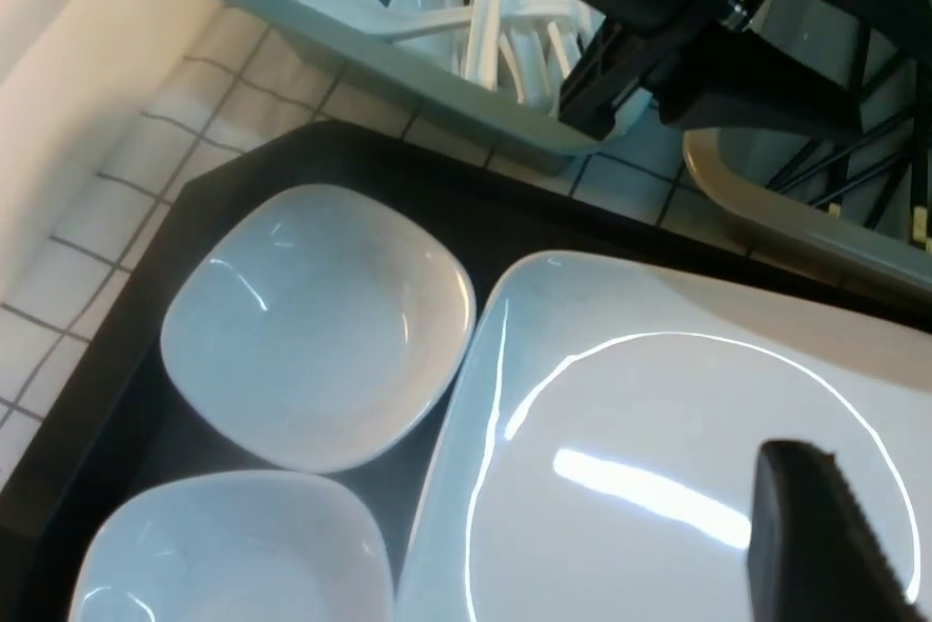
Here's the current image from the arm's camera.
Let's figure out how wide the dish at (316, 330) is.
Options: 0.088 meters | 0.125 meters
0.125 meters
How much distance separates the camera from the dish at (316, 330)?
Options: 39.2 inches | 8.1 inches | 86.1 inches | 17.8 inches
17.8 inches
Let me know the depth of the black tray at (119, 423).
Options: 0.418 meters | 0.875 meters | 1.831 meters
0.418 meters
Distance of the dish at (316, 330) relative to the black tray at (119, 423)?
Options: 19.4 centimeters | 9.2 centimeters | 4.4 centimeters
9.2 centimeters
